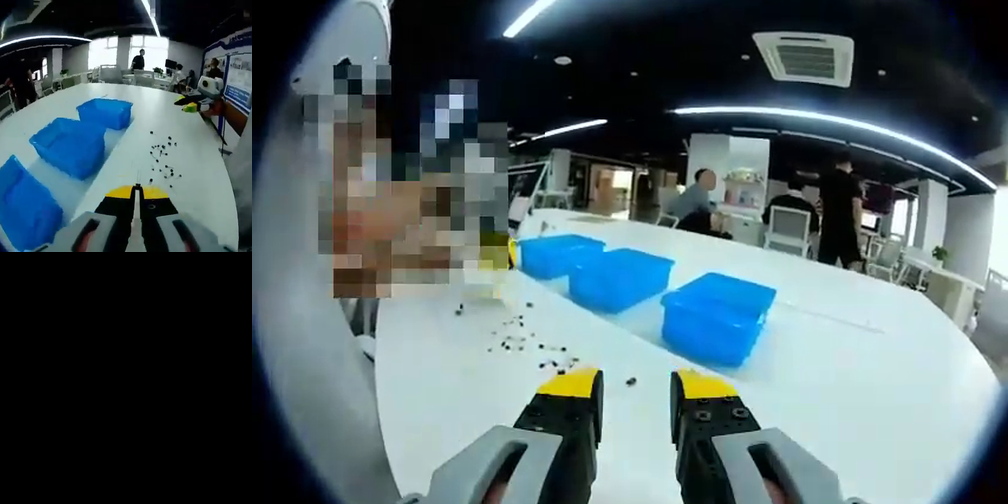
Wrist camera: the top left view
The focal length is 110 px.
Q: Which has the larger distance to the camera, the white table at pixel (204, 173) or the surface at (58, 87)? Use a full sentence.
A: Depth comparison of the white table at pixel (204, 173) and the surface at (58, 87): the farther is the surface at (58, 87).
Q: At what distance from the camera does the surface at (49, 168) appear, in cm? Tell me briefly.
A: The surface at (49, 168) lies at roughly 19.0cm from the camera.
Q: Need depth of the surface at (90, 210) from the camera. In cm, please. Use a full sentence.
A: The range from the camera to the surface at (90, 210) is 12.9cm.
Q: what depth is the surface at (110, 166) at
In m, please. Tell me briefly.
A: Measured from the camera, the surface at (110, 166) is 0.212m away.
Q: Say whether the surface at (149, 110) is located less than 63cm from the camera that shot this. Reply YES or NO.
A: YES
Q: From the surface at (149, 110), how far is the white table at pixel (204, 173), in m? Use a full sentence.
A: The surface at (149, 110) and the white table at pixel (204, 173) sit about 0.345m from each other.
